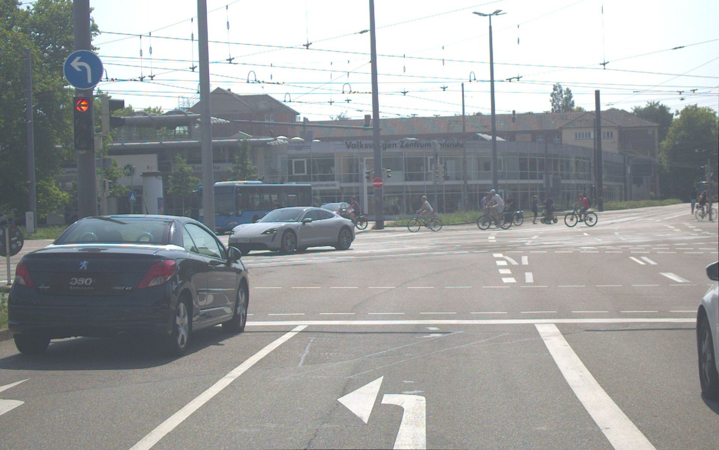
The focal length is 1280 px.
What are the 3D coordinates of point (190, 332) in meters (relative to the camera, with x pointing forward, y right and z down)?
(12.60, -1.64, 1.09)

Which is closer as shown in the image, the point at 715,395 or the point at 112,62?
the point at 715,395

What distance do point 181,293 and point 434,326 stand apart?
428 centimetres

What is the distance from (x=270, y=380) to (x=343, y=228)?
29152 millimetres

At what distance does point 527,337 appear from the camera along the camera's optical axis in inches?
578

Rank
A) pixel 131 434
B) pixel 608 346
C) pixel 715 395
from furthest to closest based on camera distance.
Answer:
pixel 608 346 → pixel 715 395 → pixel 131 434

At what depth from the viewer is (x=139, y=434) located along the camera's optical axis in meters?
8.34

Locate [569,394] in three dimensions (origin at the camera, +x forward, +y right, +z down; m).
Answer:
(10.25, 1.69, 1.38)

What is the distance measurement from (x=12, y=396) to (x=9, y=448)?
216 centimetres

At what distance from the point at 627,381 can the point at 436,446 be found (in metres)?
3.43

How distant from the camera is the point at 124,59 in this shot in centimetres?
1979

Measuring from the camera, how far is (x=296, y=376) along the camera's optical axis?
1119 centimetres

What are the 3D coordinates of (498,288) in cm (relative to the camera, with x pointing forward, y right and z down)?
(2333, 258, 123)

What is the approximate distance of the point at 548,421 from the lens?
29.8 ft

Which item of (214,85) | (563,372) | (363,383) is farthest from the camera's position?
(214,85)

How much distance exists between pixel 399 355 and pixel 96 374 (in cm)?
303

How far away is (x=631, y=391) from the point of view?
1045 cm

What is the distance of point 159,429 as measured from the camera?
8575mm

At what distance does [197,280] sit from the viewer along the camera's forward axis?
12.4 meters

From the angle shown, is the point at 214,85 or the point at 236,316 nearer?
the point at 236,316

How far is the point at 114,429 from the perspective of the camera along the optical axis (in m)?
8.64

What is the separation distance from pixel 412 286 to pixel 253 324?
29.8 feet

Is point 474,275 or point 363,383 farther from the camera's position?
point 474,275
